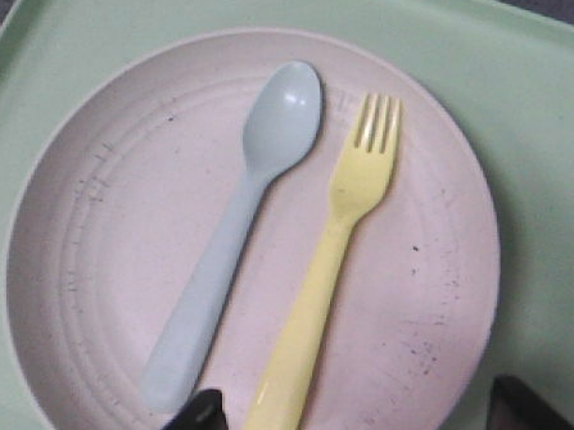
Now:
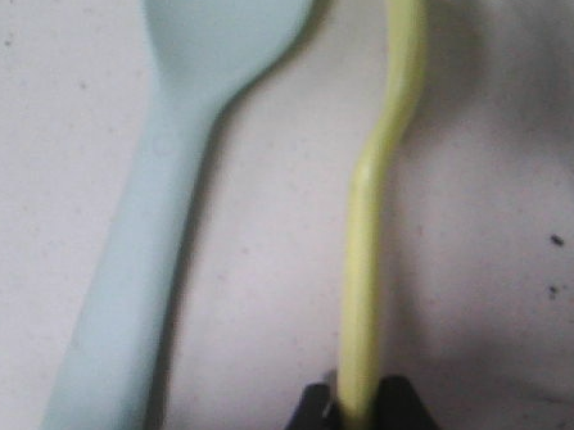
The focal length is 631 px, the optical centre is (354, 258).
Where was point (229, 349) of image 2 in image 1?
[261, 291]
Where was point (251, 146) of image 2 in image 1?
[280, 200]
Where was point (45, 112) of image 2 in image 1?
[189, 182]
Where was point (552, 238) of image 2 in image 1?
[413, 247]
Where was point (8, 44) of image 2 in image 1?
[176, 152]
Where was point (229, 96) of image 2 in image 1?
[273, 177]
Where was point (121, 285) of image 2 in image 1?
[216, 255]
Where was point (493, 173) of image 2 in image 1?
[388, 218]
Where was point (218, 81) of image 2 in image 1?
[269, 171]
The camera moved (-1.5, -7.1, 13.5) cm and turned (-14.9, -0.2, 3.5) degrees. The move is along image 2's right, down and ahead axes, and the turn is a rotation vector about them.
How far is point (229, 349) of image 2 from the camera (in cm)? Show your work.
In image 1: (261, 291)
Lens distortion: small
With the camera's turn undone = (261, 291) rotated by (14.9, 0.2, -3.5) degrees = (259, 131)
Parallax in y = 131 − 349 = -218 px
Pixels from centre = 131 − 258 = -127 px
Depth = (focal length × move down − pixels from centre × move ahead) / parallax = (631 × (-7.1) − (-127) × 13.5) / (-218) = (-4480.1 − (-1714.5)) / (-218) = -2765.6 / (-218) = 12.7 cm
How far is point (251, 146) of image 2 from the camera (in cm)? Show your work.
In image 1: (280, 200)
Lens distortion: small
With the camera's turn undone = (280, 200) rotated by (14.9, 0.2, -3.5) degrees = (269, 32)
Parallax in y = 32 − 146 = -114 px
Pixels from centre = 32 − 258 = -226 px
Depth = (focal length × move down − pixels from centre × move ahead) / parallax = (631 × (-7.1) − (-226) × 13.5) / (-114) = (-4480.1 − (-3051)) / (-114) = -1429.1 / (-114) = 12.5 cm
